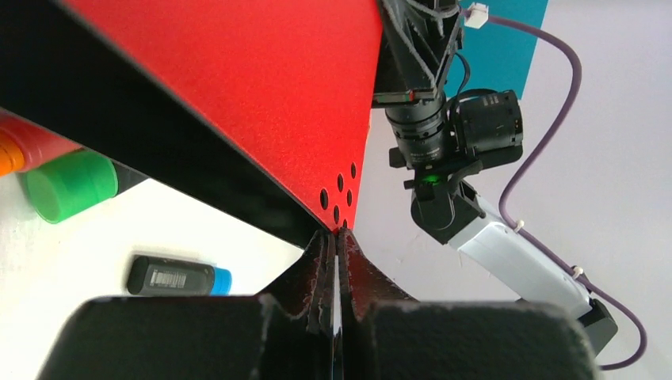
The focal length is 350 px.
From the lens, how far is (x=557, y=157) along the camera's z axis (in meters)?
0.781

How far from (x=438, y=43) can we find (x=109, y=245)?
0.273 metres

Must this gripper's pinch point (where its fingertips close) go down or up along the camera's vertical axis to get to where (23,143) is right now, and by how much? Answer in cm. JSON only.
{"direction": "up", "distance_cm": 3.7}

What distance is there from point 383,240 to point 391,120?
0.561 m

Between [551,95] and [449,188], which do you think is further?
[551,95]

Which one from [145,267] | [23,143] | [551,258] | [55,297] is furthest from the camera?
[551,258]

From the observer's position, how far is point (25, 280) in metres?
0.149

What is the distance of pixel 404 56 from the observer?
0.246 metres

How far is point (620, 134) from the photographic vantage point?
2.479 ft

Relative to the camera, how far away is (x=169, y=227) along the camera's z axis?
241 mm

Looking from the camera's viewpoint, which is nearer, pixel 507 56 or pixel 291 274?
pixel 291 274

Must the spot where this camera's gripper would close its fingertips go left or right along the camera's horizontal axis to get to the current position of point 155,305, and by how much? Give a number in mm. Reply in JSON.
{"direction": "left", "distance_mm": 16}

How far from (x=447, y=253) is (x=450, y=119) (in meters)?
0.557

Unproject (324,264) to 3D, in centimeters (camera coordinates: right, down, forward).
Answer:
(-0.5, 2.1, 10.0)

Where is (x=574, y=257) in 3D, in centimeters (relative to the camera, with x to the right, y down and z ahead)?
(53.7, 14.7, 78.0)

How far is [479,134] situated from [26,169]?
33.2 cm

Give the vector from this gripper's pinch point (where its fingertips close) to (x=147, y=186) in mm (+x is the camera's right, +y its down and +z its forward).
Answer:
(-121, -23, 67)

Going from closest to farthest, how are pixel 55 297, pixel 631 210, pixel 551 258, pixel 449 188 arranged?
pixel 55 297
pixel 449 188
pixel 551 258
pixel 631 210

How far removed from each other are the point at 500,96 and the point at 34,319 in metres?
0.372

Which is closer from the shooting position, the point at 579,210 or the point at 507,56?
the point at 507,56

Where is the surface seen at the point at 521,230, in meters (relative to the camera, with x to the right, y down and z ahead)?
(0.215, 0.044, 0.406)

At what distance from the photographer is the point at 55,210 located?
14.8 cm

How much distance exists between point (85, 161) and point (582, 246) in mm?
921

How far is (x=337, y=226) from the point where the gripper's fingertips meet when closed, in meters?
0.008

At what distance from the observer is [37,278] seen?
6.07 inches

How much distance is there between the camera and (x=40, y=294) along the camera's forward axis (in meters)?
0.156

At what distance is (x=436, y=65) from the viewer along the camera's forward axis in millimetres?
270
